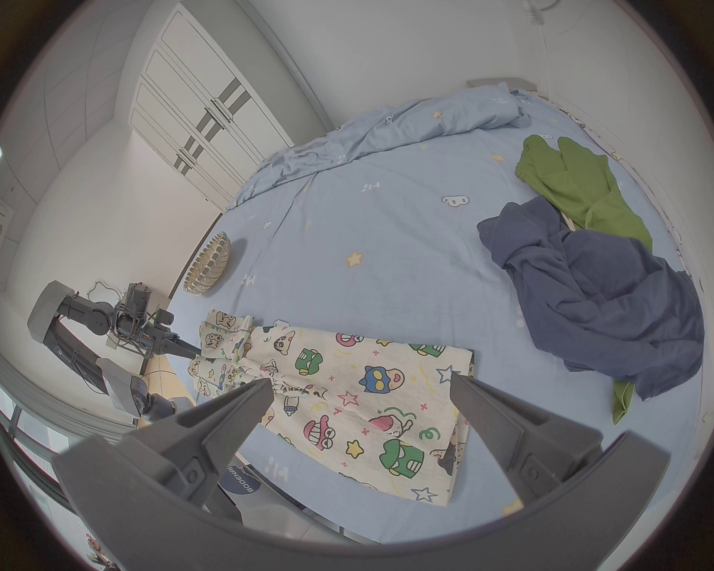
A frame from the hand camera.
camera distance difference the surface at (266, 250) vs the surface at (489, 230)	12.4 inches.
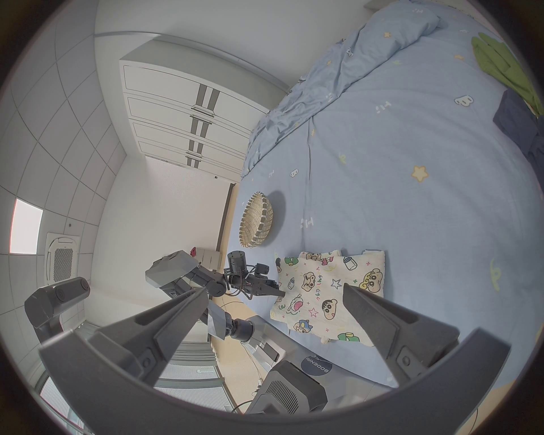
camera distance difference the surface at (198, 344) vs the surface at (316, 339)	83.9 inches.
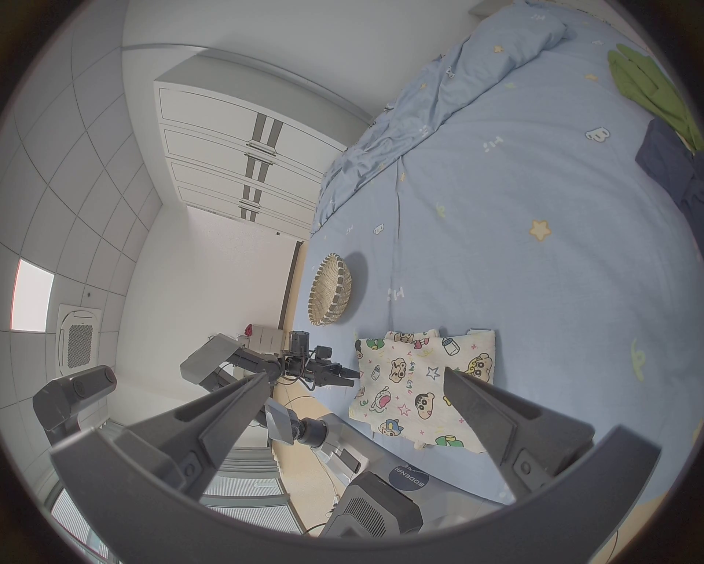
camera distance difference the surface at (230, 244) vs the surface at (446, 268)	110.0 inches.
